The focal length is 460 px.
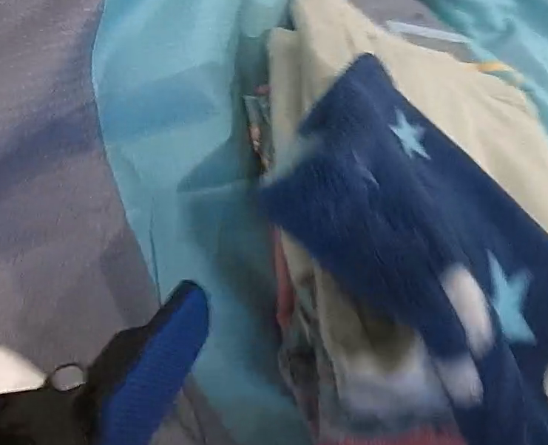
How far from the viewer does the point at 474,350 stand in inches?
5.70

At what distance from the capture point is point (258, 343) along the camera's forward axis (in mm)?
223

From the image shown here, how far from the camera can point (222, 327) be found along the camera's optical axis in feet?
0.713

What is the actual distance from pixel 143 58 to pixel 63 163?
66 mm

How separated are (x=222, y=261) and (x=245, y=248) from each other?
0.015 meters

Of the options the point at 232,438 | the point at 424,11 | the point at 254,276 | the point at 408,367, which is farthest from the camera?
the point at 424,11

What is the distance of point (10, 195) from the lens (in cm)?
16.8

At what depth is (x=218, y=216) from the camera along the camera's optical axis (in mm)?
226

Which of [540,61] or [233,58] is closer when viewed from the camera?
[233,58]

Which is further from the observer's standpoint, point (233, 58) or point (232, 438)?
point (233, 58)

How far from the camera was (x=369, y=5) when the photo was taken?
376 millimetres

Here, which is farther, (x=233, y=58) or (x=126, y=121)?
(x=233, y=58)

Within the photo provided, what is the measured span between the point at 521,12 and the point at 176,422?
59.6cm

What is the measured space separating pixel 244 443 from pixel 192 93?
0.569ft

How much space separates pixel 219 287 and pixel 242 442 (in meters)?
0.077

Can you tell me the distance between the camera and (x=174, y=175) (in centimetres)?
21.7

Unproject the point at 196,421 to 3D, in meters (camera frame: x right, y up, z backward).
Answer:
(-0.041, -0.093, -0.199)

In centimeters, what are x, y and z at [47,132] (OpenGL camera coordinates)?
(-10.1, 3.4, -17.9)

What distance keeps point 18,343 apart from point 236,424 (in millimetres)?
106

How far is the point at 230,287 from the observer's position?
0.223 meters

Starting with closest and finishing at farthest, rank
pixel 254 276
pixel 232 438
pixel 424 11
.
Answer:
1. pixel 232 438
2. pixel 254 276
3. pixel 424 11

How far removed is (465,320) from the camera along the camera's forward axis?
5.65 inches

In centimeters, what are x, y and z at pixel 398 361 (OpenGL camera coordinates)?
(4.7, -5.6, -17.0)
